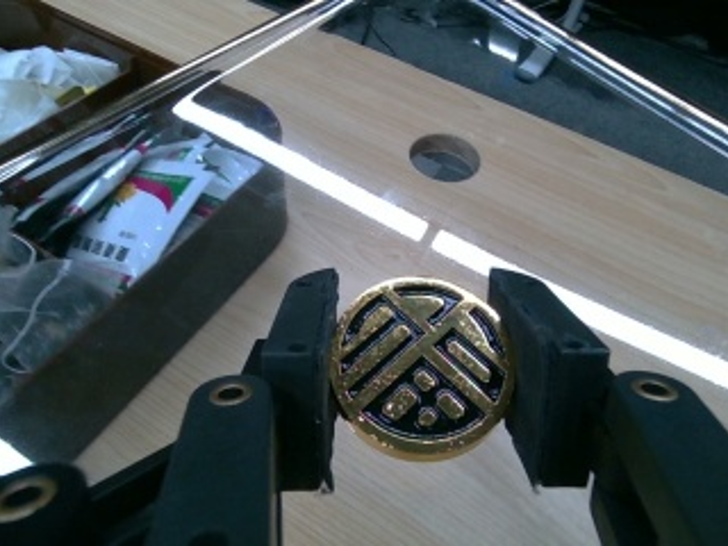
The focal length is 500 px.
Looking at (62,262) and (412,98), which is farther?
(412,98)

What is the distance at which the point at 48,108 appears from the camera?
285 millimetres

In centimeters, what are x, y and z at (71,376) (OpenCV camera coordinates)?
(-11.1, 4.0, 19.0)

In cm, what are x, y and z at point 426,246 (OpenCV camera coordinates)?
(3.8, -1.6, 29.7)

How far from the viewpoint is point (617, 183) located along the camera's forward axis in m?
0.340

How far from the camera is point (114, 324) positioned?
0.197 meters

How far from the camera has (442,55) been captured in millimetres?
1624

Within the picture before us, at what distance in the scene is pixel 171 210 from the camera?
0.769 feet

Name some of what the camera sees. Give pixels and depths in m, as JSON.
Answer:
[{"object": "lid", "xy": [599, 205], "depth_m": 0.326}]

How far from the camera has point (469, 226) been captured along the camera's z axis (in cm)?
30.9

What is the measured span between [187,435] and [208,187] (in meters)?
0.199

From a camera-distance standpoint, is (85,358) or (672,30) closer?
(85,358)

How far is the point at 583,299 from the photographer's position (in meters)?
0.281

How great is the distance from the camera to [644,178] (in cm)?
34.5

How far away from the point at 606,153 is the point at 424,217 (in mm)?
158

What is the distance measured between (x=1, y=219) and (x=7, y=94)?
101 millimetres

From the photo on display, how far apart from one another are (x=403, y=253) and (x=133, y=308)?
15.0 centimetres

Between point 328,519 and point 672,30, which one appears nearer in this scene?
point 328,519
